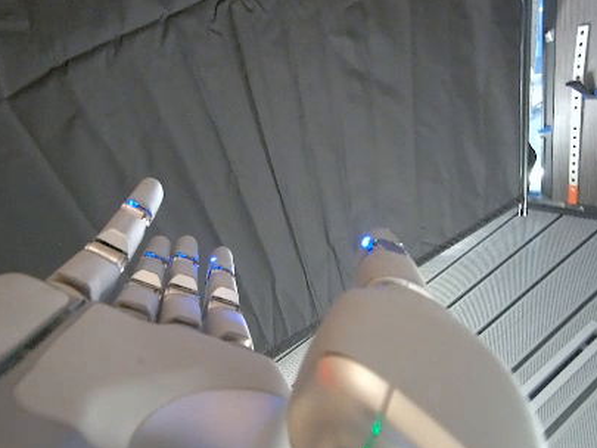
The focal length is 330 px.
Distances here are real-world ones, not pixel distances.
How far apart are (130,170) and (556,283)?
6.511 ft

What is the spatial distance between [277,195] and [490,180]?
692mm

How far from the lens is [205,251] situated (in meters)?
0.69

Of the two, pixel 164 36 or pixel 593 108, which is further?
pixel 593 108

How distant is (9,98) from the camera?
0.43 meters

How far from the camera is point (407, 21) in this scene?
0.79 m

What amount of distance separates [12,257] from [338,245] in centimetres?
71.5

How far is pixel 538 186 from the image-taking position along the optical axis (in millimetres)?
2123

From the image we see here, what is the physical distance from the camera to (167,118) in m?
0.57

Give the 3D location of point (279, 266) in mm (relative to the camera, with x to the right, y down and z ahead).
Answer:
(-53, 98, 812)

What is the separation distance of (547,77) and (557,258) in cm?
82.4

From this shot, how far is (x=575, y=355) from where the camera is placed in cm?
152.2

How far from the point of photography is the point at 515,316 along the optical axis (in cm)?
168.7

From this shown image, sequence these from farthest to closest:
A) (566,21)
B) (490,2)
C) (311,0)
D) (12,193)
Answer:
(566,21) → (490,2) → (311,0) → (12,193)

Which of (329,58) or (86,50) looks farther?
(329,58)

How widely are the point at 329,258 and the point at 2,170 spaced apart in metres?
0.71

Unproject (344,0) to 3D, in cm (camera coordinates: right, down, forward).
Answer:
(8.3, -40.8, 70.1)

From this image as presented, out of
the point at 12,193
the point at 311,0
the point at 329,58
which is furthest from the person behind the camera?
the point at 329,58

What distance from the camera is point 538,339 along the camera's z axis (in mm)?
1596

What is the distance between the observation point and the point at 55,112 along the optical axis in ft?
1.54

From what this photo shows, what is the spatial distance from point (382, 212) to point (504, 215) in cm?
49.3

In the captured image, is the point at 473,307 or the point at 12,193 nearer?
the point at 12,193

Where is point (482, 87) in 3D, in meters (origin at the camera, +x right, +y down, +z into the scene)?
(0.464, -0.322, 0.961)
